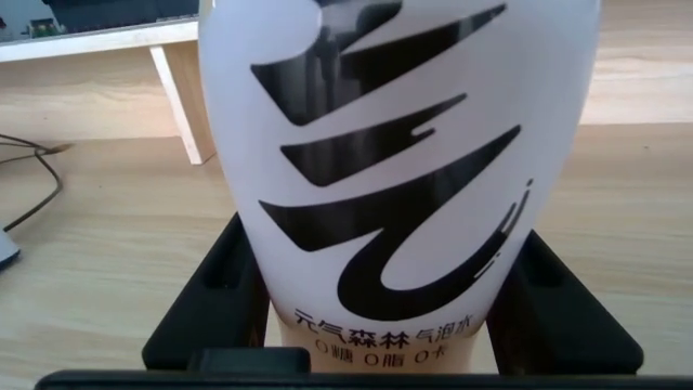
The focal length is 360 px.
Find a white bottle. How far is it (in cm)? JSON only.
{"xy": [395, 104], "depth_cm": 5.1}
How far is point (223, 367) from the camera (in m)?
0.060
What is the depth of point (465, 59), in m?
0.049
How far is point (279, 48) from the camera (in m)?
0.050
